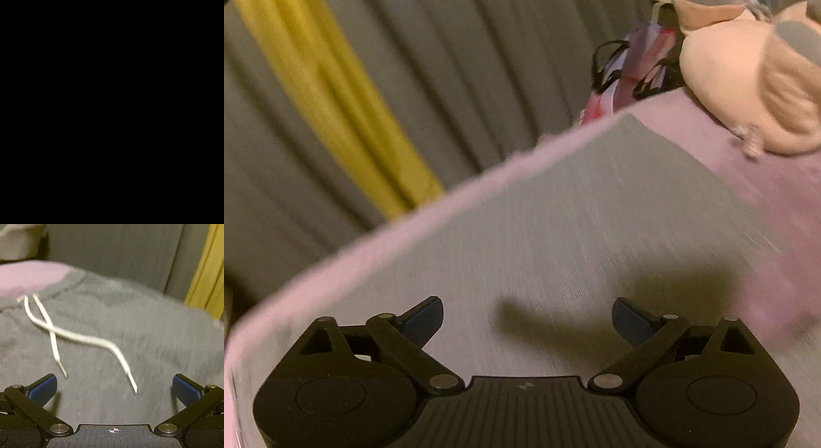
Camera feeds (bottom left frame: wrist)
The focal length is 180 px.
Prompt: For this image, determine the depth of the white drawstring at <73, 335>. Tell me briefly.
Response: About 21.9 centimeters from the camera.

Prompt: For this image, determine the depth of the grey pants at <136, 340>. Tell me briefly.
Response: About 22.3 centimeters from the camera.

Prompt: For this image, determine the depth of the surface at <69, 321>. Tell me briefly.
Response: About 24.6 centimeters from the camera.

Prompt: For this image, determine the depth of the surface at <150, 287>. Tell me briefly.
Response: About 114.8 centimeters from the camera.

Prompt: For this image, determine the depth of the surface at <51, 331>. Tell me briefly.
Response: About 22.4 centimeters from the camera.

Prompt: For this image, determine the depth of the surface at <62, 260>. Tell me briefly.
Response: About 136.9 centimeters from the camera.

